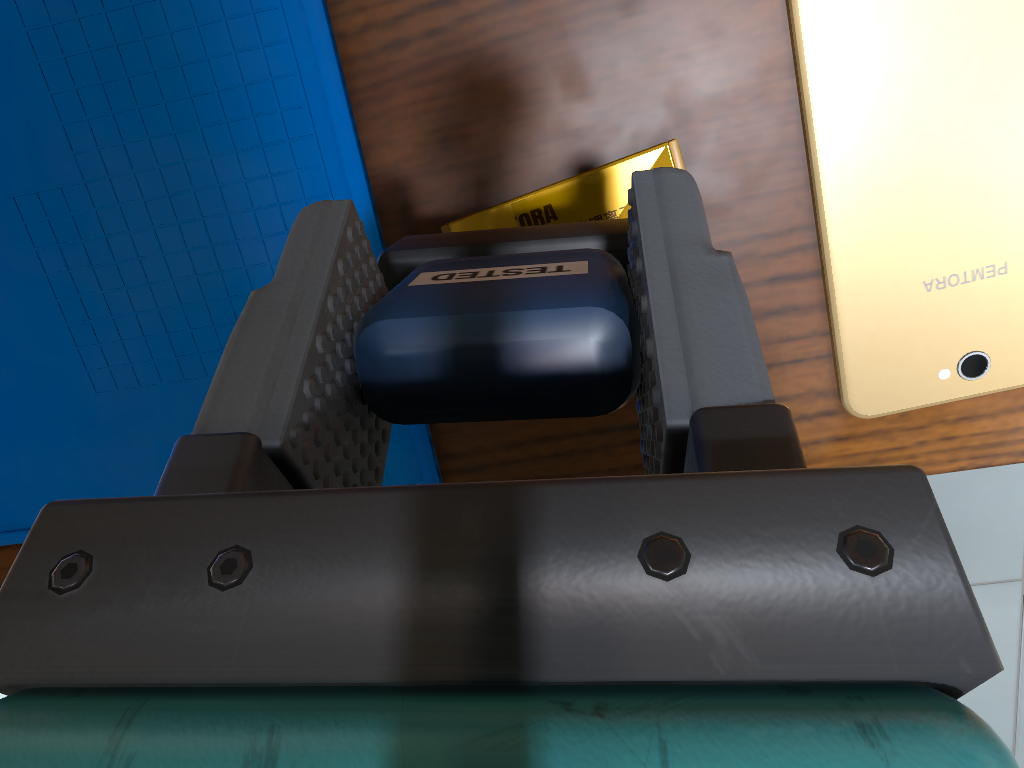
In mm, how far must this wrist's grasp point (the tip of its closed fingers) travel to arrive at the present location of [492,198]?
89

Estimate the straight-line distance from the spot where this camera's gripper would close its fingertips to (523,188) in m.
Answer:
0.09

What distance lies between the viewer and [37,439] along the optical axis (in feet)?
0.84

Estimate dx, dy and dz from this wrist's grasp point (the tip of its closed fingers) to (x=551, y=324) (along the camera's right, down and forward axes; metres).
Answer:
(0.008, 0.014, -0.027)

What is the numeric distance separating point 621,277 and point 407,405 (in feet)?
0.15

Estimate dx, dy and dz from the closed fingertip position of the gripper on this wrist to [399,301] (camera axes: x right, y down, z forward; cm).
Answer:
(-1.7, 0.9, -2.0)

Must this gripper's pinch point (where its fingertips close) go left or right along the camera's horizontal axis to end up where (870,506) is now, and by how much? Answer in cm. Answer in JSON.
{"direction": "right", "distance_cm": 3.5}

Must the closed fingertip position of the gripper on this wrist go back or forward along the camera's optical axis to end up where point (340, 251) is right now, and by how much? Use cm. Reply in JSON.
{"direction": "back", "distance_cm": 1.9}

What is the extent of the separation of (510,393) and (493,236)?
52 millimetres

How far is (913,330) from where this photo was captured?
20.9 centimetres

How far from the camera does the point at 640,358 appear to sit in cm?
10.6

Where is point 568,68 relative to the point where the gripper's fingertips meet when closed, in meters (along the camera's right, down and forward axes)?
(0.018, -0.069, 0.066)

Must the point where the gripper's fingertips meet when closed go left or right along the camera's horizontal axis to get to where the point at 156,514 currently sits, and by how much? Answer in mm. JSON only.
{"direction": "left", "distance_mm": 37}

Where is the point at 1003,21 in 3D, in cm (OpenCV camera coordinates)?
(13.1, -9.6, 17.7)

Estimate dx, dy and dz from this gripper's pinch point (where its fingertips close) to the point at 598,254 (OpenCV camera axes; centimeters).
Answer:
(1.9, -0.3, 0.3)

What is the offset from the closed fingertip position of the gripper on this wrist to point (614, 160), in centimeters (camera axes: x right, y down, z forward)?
(3.3, -4.5, 7.4)

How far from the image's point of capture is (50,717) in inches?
2.39

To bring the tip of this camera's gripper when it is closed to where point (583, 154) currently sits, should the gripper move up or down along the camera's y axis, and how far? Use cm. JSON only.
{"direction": "up", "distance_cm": 4.7}

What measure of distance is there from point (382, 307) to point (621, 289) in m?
0.04

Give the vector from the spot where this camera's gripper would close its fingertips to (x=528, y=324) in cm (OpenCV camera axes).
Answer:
(0.4, 1.4, -2.6)
